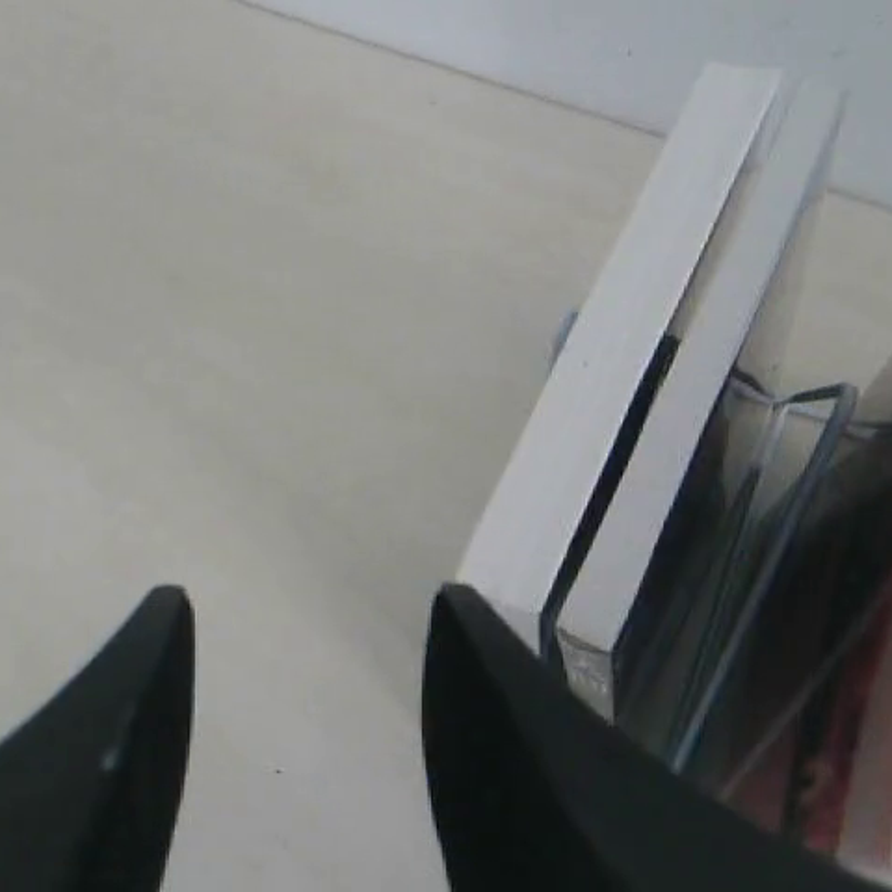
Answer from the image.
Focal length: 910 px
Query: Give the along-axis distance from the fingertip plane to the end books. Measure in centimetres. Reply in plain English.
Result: Along where the gripper points, the separation between its tips and the end books is 8.8 cm.
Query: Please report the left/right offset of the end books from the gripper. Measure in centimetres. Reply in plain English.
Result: The side offset from the fingertips to the end books works out to 7.3 cm to the right.
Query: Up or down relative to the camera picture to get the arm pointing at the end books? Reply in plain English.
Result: In the gripper's camera frame, the direction toward the end books is up.
